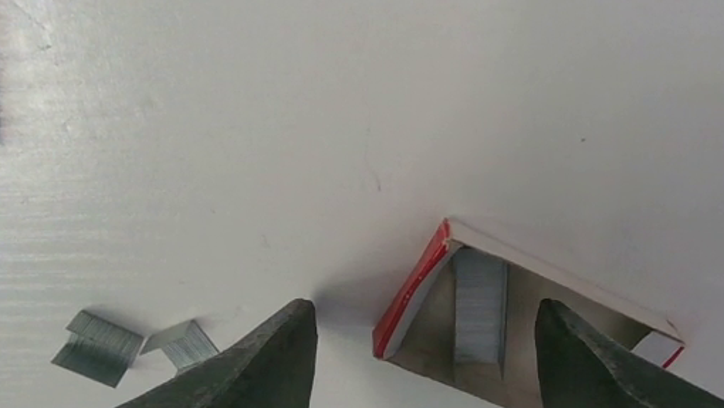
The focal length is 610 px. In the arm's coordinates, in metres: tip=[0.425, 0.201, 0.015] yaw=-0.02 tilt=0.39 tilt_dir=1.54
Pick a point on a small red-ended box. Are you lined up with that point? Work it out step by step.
Small red-ended box: at (416, 327)
Spot straight below the gripper: (425, 308)
Gap right in the image ~ -0.002 m
Gap up in the image ~ -0.007 m
Image right, in the arm's axes = (cos(yaw), sin(yaw)) = (cos(-0.02), sin(-0.02)) = (1.000, -0.020)
Image up, in the arm's axes = (-sin(yaw), cos(yaw)) = (0.020, 1.000)
Move = gap right * image right + gap up * image up = -0.002 * (1.000, -0.020) + (-0.007) * (0.020, 1.000) = (-0.002, -0.007) m
Target = tip + move = (0.425, 0.201) + (-0.002, -0.007) = (0.423, 0.194) m
Distance to move = sqrt((-0.002)**2 + (-0.007)**2) = 0.007 m
Lined up (within 0.02 m)? 0.007 < 0.02, so yes
